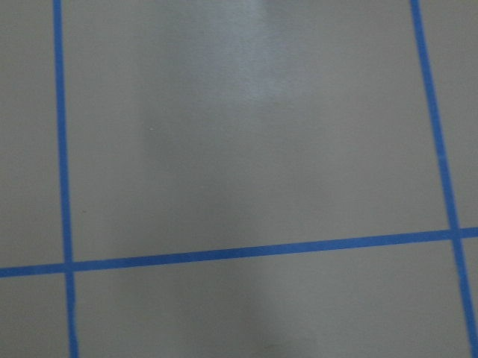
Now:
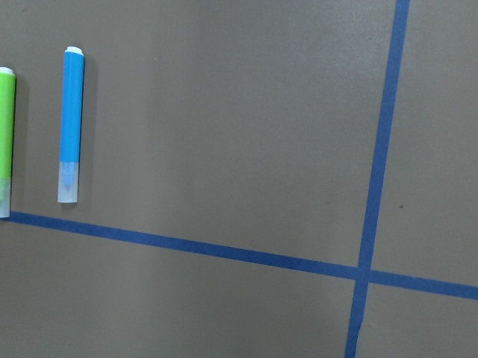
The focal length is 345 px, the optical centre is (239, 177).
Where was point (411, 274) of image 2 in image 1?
[98, 257]
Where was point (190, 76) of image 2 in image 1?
out of view
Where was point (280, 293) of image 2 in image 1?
[12, 295]
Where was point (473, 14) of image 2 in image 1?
[106, 72]
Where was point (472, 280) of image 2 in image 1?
[139, 251]
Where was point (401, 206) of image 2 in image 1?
[83, 210]
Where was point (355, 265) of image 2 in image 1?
[62, 261]
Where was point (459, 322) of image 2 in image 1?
[136, 283]
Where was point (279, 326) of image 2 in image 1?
[15, 320]
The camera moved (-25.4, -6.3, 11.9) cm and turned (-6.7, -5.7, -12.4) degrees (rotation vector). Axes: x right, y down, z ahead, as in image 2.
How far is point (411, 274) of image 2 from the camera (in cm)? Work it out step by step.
Same point in image 1: (98, 257)
Lens distortion: small
With the camera's turn undone = (98, 257) rotated by (6.7, 5.7, 12.4) degrees = (129, 187)
Disparity in x = 129 - 411 = -282 px
Pixels from centre = 129 - 239 = -110 px
Depth = (focal length · move right - pixels from centre · move ahead) / disparity = (345 · (-25.4) - (-110) · 11.9) / (-282) = (-8763 - (-1309)) / (-282) = -7454 / (-282) = 26.4 cm
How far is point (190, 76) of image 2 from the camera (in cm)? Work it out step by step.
Same point in image 1: out of view, so can't triangulate
Estimated depth ≈ 29.0 cm
